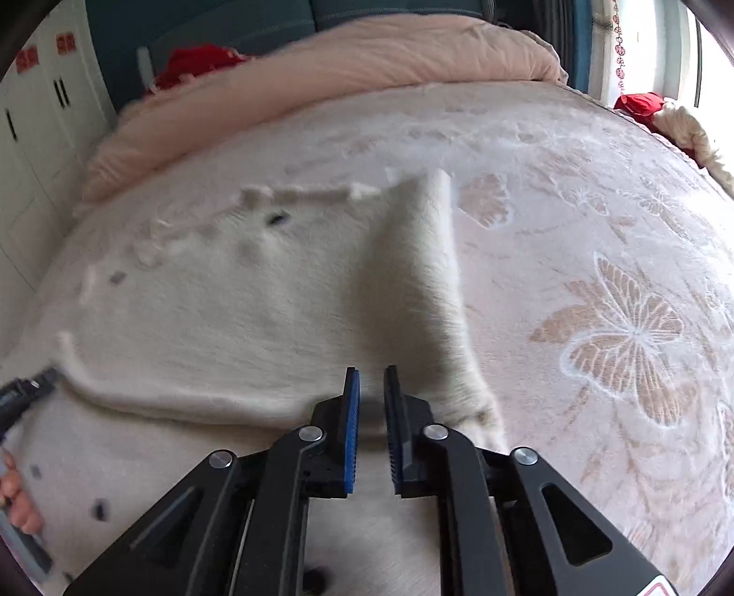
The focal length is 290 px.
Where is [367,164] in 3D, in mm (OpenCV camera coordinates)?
(0, -167, 339)

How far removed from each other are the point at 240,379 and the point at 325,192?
210 millimetres

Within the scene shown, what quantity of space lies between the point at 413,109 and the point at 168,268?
51.0cm

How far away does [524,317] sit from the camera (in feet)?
0.580

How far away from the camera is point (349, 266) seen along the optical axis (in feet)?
0.731

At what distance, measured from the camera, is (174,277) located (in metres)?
0.263

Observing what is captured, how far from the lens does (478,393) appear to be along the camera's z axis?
0.420 feet

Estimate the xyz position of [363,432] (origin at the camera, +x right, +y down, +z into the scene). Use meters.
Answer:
(-0.002, 0.070, 0.142)

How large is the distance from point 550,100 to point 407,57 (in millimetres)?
418

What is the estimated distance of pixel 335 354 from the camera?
17.8 centimetres

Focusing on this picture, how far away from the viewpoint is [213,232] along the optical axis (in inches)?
11.87

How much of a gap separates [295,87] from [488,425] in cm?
76.7

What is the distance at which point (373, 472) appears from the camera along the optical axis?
0.435 feet

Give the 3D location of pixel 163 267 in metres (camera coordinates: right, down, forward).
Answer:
(-0.238, -0.038, 0.281)

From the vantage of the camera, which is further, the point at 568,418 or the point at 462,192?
the point at 462,192

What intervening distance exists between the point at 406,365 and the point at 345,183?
237mm

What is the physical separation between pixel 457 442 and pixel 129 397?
24.1cm

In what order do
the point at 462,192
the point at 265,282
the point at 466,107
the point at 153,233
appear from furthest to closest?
the point at 466,107 → the point at 153,233 → the point at 462,192 → the point at 265,282

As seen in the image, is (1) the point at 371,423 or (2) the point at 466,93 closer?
(1) the point at 371,423

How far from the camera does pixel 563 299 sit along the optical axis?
0.590 feet

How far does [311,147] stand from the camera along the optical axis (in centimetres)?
41.0

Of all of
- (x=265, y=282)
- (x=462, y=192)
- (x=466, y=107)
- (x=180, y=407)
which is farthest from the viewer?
(x=466, y=107)
